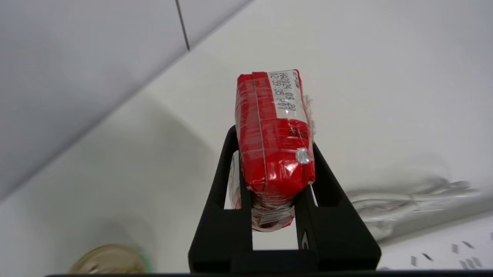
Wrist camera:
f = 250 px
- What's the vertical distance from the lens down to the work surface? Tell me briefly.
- The camera is 27.5 cm above the work surface.
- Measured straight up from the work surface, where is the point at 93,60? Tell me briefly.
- Relative to the work surface, the height of the point at 93,60 is 7.9 cm.
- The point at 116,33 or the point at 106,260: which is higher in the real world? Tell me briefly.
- The one that's higher is the point at 116,33.
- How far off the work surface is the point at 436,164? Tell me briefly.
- Relative to the work surface, the height of the point at 436,164 is 0.0 cm.
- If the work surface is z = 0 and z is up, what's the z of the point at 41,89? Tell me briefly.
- Relative to the work surface, the height of the point at 41,89 is 8.4 cm.
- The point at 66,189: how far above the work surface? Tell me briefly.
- Measured up from the work surface, the point at 66,189 is at 0.0 cm.
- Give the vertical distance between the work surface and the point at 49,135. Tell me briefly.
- Relative to the work surface, the height of the point at 49,135 is 3.6 cm.
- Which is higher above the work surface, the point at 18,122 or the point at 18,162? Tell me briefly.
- Of the point at 18,122 and the point at 18,162, the point at 18,122 is higher.
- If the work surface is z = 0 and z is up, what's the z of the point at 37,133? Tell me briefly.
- Measured up from the work surface, the point at 37,133 is at 4.6 cm.
